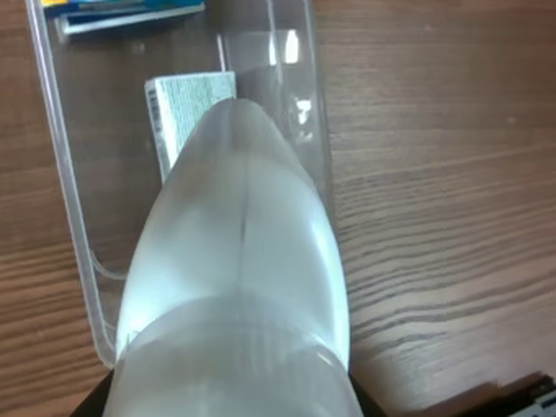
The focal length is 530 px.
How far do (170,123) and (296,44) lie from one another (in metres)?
0.120

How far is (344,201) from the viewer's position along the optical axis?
0.400m

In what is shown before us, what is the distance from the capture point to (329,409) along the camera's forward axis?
0.068 metres

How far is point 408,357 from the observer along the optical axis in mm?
446

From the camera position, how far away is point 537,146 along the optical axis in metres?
0.491

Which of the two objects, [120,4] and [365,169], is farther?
[365,169]

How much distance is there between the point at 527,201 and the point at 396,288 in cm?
15.7

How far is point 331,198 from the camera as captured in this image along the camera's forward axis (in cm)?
39.4

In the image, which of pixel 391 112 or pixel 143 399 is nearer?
pixel 143 399

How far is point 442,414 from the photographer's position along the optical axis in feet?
1.546

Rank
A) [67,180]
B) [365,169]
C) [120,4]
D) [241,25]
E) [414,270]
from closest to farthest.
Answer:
1. [120,4]
2. [67,180]
3. [241,25]
4. [365,169]
5. [414,270]

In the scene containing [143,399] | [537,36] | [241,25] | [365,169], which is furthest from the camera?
[537,36]

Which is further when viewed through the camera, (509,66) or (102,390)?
(509,66)

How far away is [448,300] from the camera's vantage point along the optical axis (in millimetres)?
461

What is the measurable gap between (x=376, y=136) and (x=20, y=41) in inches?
9.99

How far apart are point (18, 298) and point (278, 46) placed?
23.1 cm

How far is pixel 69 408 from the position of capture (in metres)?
0.322

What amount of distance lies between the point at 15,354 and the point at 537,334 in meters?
0.452

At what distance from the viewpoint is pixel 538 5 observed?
473 millimetres

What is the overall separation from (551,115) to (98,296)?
0.421m

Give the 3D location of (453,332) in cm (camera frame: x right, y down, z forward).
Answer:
(14.9, 10.6, 46.7)

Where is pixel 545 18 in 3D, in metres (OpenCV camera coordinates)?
(0.234, -0.167, 0.479)

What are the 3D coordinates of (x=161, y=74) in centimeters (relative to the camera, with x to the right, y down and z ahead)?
(-7.3, -8.4, 32.5)
